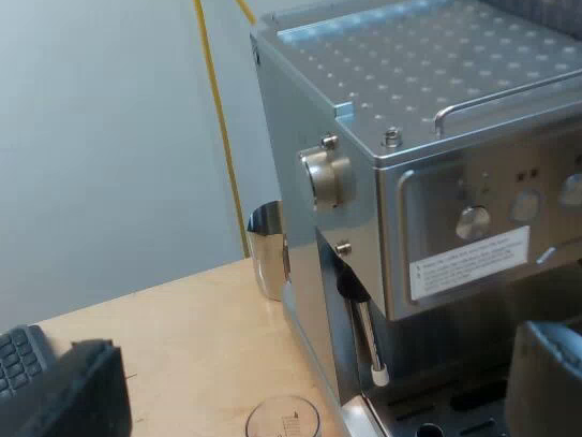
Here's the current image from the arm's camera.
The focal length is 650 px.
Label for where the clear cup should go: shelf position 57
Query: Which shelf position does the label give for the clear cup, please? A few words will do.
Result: Shelf position 57
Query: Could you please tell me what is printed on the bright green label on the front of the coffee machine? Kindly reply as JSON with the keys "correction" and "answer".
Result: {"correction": "The label on the front of the machine is white, not bright green.", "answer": "It has small lines of dark text that are too blurry to read."}
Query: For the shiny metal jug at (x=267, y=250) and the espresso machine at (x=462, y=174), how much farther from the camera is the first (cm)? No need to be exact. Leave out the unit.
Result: 40
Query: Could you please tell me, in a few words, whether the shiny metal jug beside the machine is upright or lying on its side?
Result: It is upright.
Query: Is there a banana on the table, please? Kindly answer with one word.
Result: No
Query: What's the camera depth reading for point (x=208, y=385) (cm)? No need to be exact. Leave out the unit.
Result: 64
